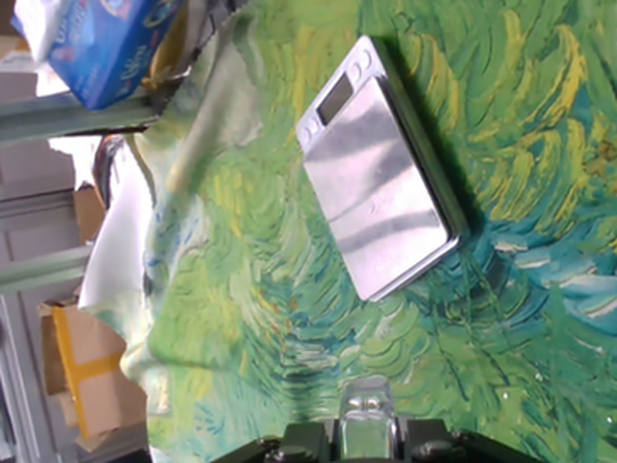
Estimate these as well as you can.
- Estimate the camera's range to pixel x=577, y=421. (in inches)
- 13.8 inches.
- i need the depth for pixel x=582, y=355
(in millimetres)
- 339 millimetres from the camera.
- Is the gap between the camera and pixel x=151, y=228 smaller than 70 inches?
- yes
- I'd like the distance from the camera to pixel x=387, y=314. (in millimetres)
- Looks like 470 millimetres.
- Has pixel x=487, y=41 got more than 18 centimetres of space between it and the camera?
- yes
